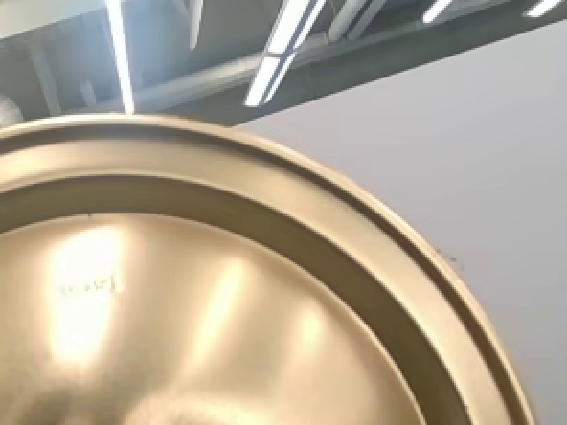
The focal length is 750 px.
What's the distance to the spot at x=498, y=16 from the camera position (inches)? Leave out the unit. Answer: 217
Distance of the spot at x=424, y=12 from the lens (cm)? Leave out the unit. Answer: 541
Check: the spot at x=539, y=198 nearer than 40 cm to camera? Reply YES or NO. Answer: NO.
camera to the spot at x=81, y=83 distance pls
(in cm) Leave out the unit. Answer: 452
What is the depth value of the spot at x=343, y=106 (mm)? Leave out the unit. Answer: 583
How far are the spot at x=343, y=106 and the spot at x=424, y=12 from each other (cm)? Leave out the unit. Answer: 508
